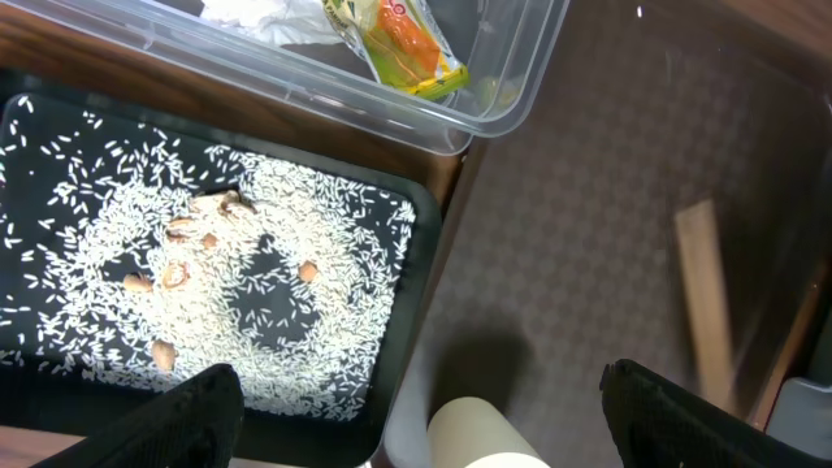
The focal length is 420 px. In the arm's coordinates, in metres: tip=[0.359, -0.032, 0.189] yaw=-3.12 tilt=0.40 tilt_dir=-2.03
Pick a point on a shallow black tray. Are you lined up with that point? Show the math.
Shallow black tray: pixel (53, 403)
Going straight down, the gripper lands at: (362, 254)
Gap right in the image ~ -0.188 m
Gap up in the image ~ -0.087 m
Image right, in the arm's axes = (cos(yaw), sin(yaw)) = (cos(-3.12), sin(-3.12)) = (-1.000, -0.022)
Image up, in the arm's axes = (-sin(yaw), cos(yaw)) = (0.022, -1.000)
Move = gap right * image right + gap up * image up = -0.188 * (-1.000, -0.022) + (-0.087) * (0.022, -1.000) = (0.186, 0.091) m
New position = tip + move = (0.359, -0.032) + (0.186, 0.091) = (0.545, 0.059) m
Distance to move = sqrt(0.186**2 + 0.091**2) = 0.207 m
Lined up (within 0.02 m)? 0.207 >= 0.02, so no
